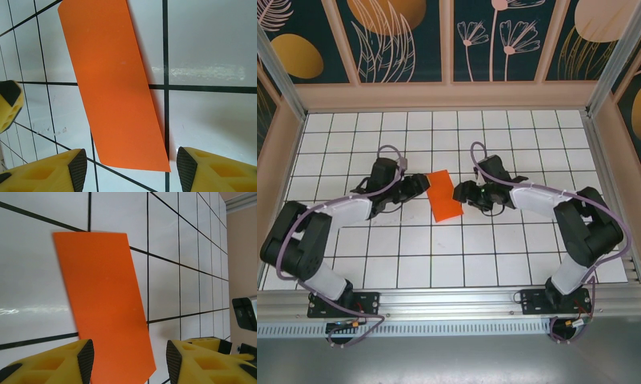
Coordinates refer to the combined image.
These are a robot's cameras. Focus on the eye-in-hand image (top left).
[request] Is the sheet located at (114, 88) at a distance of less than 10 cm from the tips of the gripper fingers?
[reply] Yes.
